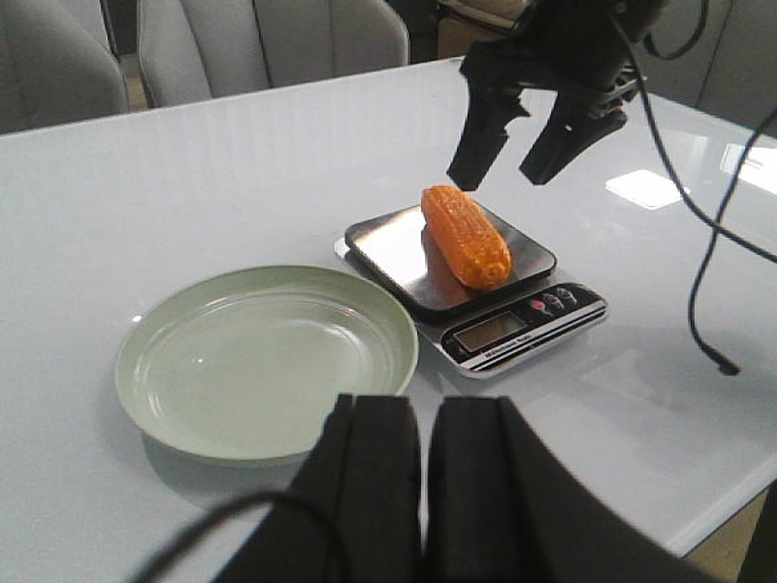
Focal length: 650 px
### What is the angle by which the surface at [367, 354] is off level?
About 11°

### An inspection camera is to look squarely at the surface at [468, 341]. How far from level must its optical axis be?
About 88°

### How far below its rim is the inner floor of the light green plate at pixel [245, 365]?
About 2.1 cm

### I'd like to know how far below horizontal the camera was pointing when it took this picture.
About 36°

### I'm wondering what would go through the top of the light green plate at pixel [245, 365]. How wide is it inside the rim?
About 18.4 cm

